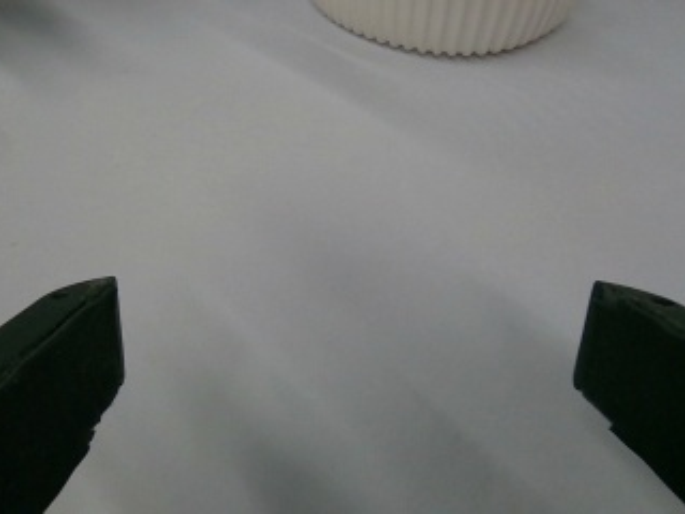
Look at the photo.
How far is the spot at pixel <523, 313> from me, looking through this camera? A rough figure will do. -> 15 cm
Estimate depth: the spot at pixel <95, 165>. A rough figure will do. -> 19 cm
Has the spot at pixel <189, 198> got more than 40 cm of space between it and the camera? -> no
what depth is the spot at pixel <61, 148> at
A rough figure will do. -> 20 cm
